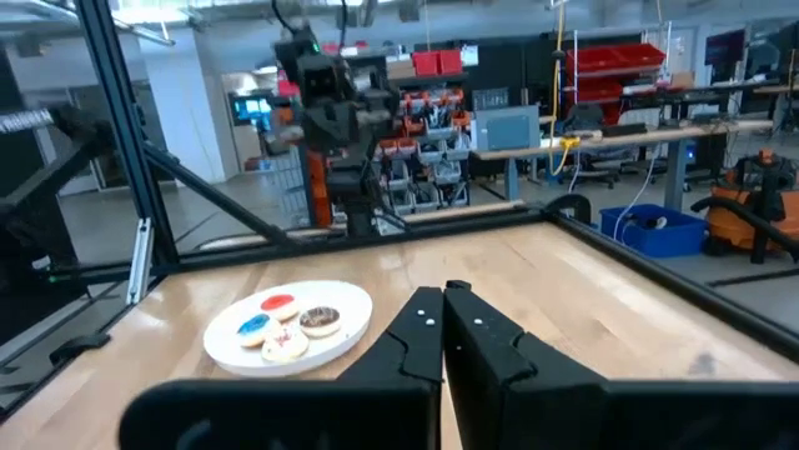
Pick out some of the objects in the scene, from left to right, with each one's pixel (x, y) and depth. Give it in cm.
frosted donut: [252, 333]; 45.2 cm
frosted donut: [282, 308]; 49.6 cm
frosted donut: [285, 345]; 42.7 cm
frosted donut: [321, 321]; 46.7 cm
white round plate: [355, 305]; 49.7 cm
red storage bin: [425, 63]; 202.7 cm
red storage bin: [450, 60]; 202.4 cm
red storage bin: [589, 60]; 346.8 cm
wooden workbench: [596, 310]; 45.6 cm
red storage bin: [598, 91]; 351.8 cm
red storage bin: [636, 55]; 344.4 cm
blue plastic bin: [683, 234]; 208.3 cm
wooden workbench: [689, 131]; 214.4 cm
computer monitor: [725, 48]; 367.5 cm
orange vacuum cleaner: [754, 208]; 195.5 cm

